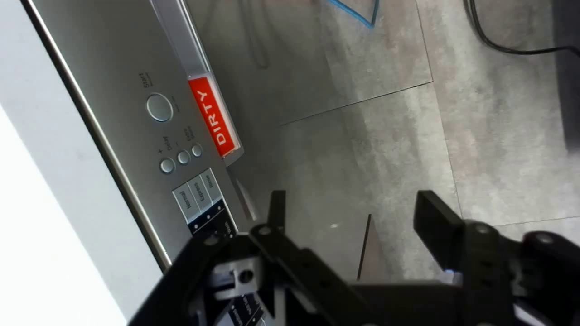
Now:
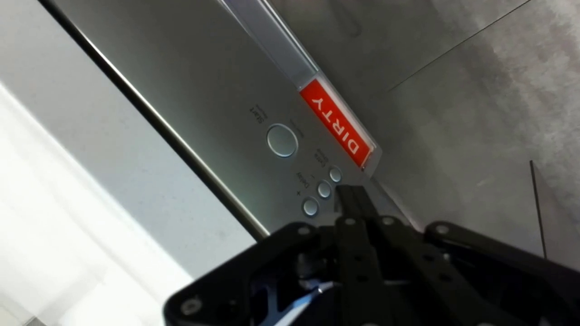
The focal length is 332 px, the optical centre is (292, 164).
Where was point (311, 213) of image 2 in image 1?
[167, 170]
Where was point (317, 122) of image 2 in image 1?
[195, 108]
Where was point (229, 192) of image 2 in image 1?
[99, 128]
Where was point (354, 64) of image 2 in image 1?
[257, 94]
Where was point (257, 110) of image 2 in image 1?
[145, 77]
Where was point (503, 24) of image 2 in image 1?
[374, 103]
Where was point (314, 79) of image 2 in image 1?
[205, 76]
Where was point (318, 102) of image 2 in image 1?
[202, 94]
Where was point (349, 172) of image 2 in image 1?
[209, 153]
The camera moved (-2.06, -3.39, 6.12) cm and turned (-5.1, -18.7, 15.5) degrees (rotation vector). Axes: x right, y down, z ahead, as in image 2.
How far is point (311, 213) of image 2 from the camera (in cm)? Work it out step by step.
In image 1: (167, 170)
Lens distortion: small
Corrected for the turn = (167, 170) rotated by (5.1, 18.7, -15.5) degrees = (281, 158)
Parallax in y = 158 - 213 = -55 px
Pixels from centre = 158 - 164 = -6 px
Depth = (focal length * move down - pixels from centre * move ahead) / parallax = (332 * (-3.39) - (-6) * 6.12) / (-55) = (-1125.48 - (-36.72)) / (-55) = -1088.76 / (-55) = 19.8 cm
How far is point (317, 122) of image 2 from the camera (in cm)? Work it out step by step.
In image 1: (195, 108)
Lens distortion: small
Corrected for the turn = (195, 108) rotated by (5.1, 18.7, -15.5) degrees = (289, 93)
Parallax in y = 93 - 122 = -29 px
Pixels from centre = 93 - 164 = -71 px
Depth = (focal length * move down - pixels from centre * move ahead) / parallax = (332 * (-3.39) - (-71) * 6.12) / (-29) = (-1125.48 - (-434.52)) / (-29) = -690.96 / (-29) = 23.8 cm
